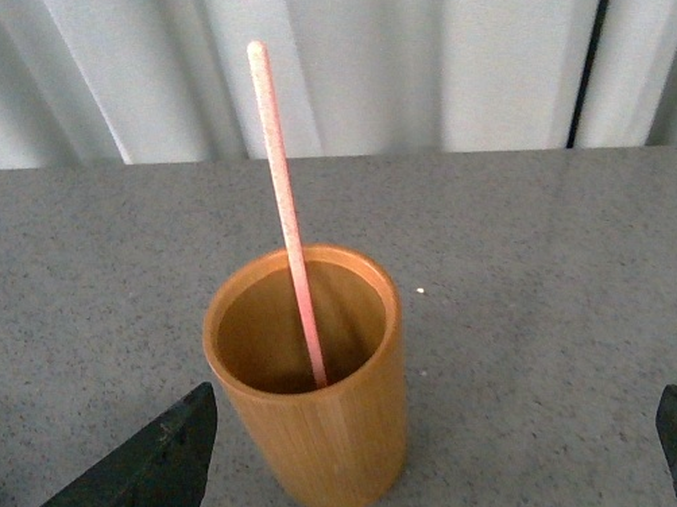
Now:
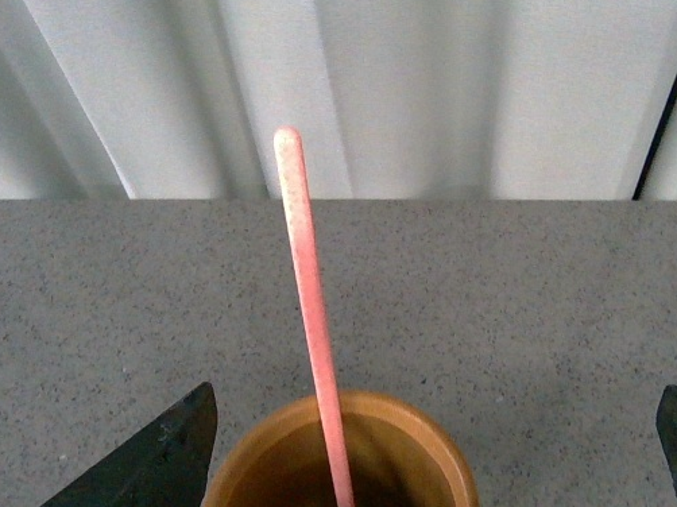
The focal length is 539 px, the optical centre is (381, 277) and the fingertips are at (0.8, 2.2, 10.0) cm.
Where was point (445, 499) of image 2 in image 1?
[385, 327]
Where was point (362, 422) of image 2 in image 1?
[321, 271]
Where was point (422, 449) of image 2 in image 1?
[367, 285]
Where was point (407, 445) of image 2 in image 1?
[355, 286]
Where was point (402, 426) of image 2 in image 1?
[349, 268]
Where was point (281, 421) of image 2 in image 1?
[259, 266]
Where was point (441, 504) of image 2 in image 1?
[382, 333]
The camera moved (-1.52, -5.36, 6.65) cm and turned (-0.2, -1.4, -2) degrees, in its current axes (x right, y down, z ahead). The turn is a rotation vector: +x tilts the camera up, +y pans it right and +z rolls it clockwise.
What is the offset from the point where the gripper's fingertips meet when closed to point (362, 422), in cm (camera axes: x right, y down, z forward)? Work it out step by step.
Match in image 1: (321, 271)
Lens distortion: small
With the camera's turn undone = (321, 271) rotated by (0.2, 1.4, 2) degrees = (335, 267)
Disparity in y = 267 - 422 = -155 px
Pixels from centre = 267 - 277 = -10 px
Depth = (focal length × move down - pixels from centre × move ahead) / disparity = (539 × (-5.36) - (-10) × 6.65) / (-155) = (-2889.04 - (-66.5)) / (-155) = -2822.54 / (-155) = 18.2 cm
Right of the camera = (x - centre x) × depth / focal length = (362 - 381) × 18.2 / 539 = -0.6 cm
Down from the camera = (y - centre y) × depth / focal length = (422 - 277) × 18.2 / 539 = 4.9 cm
From the fingertips = (right, down, depth) - fingertips = (-0.6, 4.9, 18.2) - (0.8, 2.2, 10.0) = (-1.4, 2.7, 8.2) cm
Would the fingertips close on that exact spot? no
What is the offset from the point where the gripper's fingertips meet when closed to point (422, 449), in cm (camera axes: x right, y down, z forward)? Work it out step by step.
Match in image 1: (367, 285)
Lens distortion: small
With the camera's turn undone = (367, 285) rotated by (0.2, 1.4, 2) degrees = (380, 283)
Disparity in y = 283 - 449 = -166 px
Pixels from centre = 283 - 277 = 6 px
Depth = (focal length × move down - pixels from centre × move ahead) / disparity = (539 × (-5.36) - 6 × 6.65) / (-166) = (-2889.04 - 39.9) / (-166) = -2928.94 / (-166) = 17.6 cm
Right of the camera = (x - centre x) × depth / focal length = (422 - 381) × 17.6 / 539 = 1.3 cm
Down from the camera = (y - centre y) × depth / focal length = (449 - 277) × 17.6 / 539 = 5.6 cm
From the fingertips = (right, down, depth) - fingertips = (1.3, 5.6, 17.6) - (0.8, 2.2, 10.0) = (0.5, 3.4, 7.6) cm
Would the fingertips close on that exact spot? no
